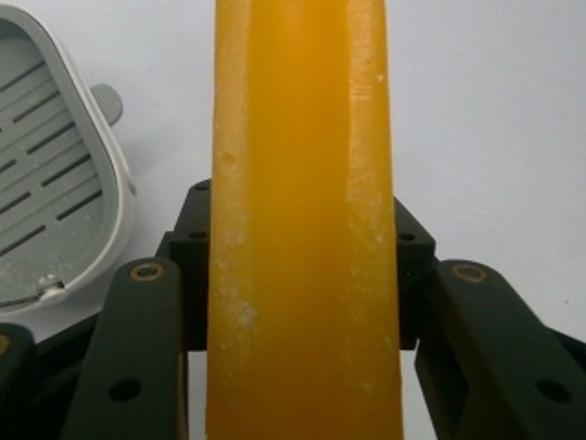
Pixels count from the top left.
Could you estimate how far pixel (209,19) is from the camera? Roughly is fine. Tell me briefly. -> Pixel (209,19) appears at a camera distance of 23 cm.
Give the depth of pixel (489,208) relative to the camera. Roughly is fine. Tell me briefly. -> The depth of pixel (489,208) is 23 cm.
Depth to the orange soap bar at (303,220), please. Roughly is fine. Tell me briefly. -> In camera coordinates, the orange soap bar at (303,220) has a depth of 7 cm.
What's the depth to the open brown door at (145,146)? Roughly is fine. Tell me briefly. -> I can't spot any open brown door.
